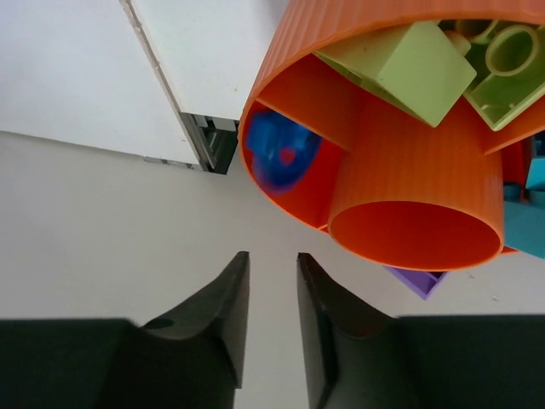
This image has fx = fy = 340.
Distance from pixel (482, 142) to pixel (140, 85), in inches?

9.5 in

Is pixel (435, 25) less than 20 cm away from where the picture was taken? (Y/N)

Y

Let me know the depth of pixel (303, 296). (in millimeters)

108 mm

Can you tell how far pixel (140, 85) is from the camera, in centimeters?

25.8 cm

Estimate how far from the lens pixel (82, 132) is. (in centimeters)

34.6 cm

